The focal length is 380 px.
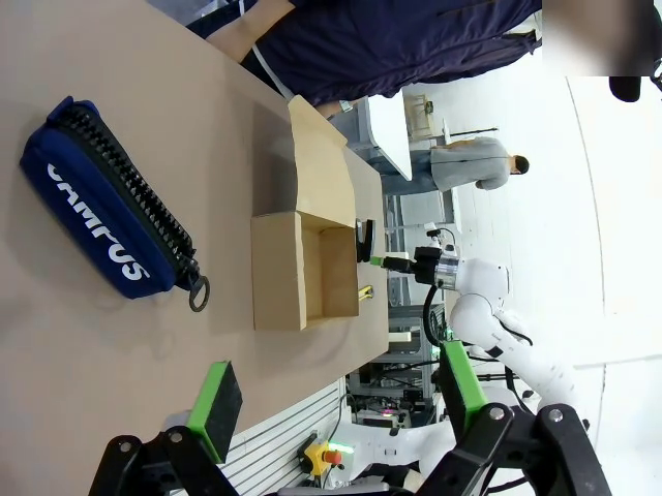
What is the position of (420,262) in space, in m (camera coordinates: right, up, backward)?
(0.217, -0.023, -0.899)

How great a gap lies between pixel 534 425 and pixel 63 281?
1.246 ft

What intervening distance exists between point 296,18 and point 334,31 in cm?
7.8

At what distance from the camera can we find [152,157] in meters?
0.410

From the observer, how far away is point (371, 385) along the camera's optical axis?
291.5cm

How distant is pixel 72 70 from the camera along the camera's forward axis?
0.972ft

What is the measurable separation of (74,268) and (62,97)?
177 mm

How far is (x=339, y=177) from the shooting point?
2.396ft

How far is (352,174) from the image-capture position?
100.7 cm

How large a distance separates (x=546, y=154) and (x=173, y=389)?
171.29 inches

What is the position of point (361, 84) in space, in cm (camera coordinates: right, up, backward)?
(6.2, 35.3, -72.6)

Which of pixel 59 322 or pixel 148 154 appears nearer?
pixel 59 322

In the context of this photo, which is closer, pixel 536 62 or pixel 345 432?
pixel 345 432

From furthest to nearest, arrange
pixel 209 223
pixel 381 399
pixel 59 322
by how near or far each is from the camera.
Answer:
pixel 381 399 > pixel 209 223 > pixel 59 322

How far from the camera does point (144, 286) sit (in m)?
0.344

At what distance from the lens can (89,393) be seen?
0.307 metres

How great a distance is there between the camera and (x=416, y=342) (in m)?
2.629

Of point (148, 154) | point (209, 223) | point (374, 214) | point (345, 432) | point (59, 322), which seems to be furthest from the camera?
point (374, 214)

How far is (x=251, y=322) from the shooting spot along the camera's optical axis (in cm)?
57.1

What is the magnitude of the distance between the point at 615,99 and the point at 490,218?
2.209 meters

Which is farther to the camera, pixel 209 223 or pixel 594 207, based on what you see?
pixel 594 207

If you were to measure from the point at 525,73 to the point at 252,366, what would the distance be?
15.092 ft

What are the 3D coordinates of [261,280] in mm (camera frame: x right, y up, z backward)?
(-110, -42, -576)
